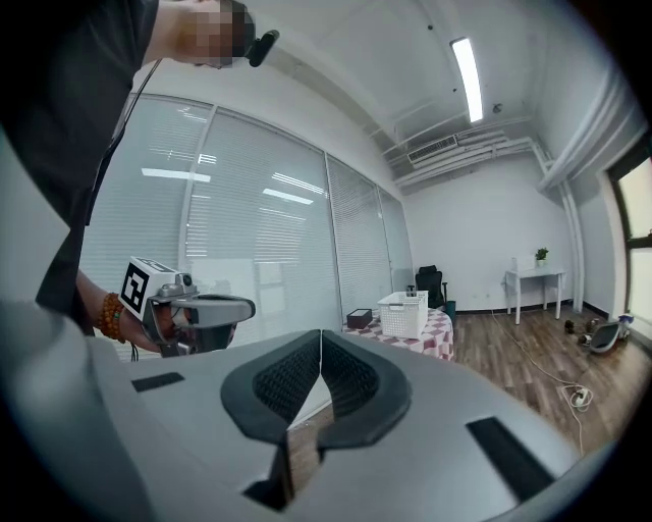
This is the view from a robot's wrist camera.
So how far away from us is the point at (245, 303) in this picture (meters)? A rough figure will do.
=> 0.2m
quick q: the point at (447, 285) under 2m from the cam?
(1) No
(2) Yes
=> (1)
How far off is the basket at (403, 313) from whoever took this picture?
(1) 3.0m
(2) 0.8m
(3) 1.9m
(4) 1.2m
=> (2)
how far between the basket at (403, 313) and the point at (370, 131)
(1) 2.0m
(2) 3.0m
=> (2)
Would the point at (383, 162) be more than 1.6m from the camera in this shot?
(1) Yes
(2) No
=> (1)
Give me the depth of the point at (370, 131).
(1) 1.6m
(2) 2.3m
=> (2)
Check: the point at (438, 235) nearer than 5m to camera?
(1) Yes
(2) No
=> (1)
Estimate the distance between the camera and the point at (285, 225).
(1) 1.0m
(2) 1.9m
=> (1)
